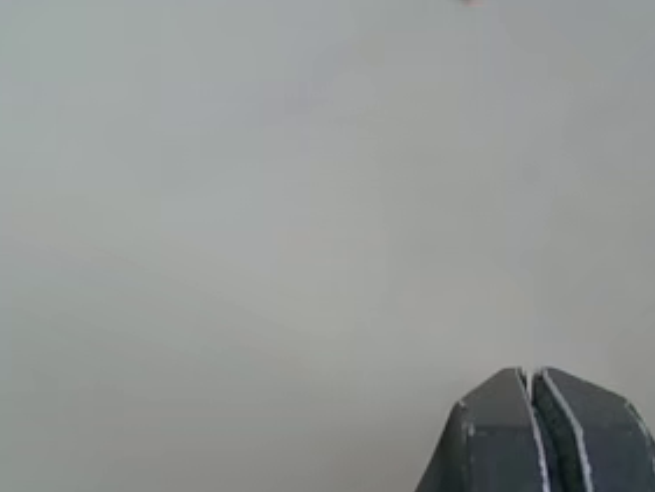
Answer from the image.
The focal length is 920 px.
<question>Not the pixel distance, the real one: how far is the spot at (294,350) from the spot at (311,388)?</question>
<answer>0.005 m</answer>
<question>Give the depth of the spot at (311,388) relative to the camera.
[1] 0.109 m
[2] 0.020 m
[3] 0.036 m
[4] 0.062 m</question>
<answer>1</answer>
<question>If I'm looking through this camera, how far away is the spot at (416,329)?
[1] 0.113 m
[2] 0.060 m
[3] 0.211 m</question>
<answer>1</answer>
